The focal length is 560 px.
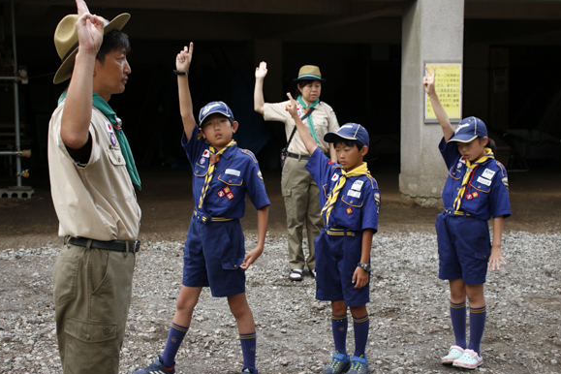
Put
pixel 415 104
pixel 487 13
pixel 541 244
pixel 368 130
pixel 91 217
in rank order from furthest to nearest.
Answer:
pixel 368 130, pixel 487 13, pixel 415 104, pixel 541 244, pixel 91 217

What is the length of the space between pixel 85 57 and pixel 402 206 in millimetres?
7417

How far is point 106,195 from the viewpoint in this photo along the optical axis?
2.08 m

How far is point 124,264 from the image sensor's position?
7.07 ft

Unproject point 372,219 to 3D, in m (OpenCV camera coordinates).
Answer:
(0.53, 0.19, 3.24)

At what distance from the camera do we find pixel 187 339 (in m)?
3.93

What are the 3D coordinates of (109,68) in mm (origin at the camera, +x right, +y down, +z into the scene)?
(-667, -464, 2201)

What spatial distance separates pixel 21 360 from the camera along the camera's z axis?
349 centimetres

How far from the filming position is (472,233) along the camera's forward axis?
346 cm

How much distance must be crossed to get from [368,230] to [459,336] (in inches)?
40.4

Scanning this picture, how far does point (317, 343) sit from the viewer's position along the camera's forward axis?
3.92 meters

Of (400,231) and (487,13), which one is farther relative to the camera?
(487,13)

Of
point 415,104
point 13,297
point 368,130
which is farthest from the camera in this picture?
point 368,130

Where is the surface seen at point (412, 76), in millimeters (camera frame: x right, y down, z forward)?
(2047, -1723, 8779)

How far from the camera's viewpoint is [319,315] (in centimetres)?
445

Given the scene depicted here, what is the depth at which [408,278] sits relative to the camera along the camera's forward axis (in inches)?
214

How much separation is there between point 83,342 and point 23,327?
7.60 ft

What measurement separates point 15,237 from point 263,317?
3762 millimetres

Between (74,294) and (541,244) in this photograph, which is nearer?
(74,294)

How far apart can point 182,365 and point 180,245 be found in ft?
10.1

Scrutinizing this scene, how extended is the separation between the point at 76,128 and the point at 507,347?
10.8 ft

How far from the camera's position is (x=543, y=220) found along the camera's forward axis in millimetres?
8124

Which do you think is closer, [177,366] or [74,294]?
[74,294]
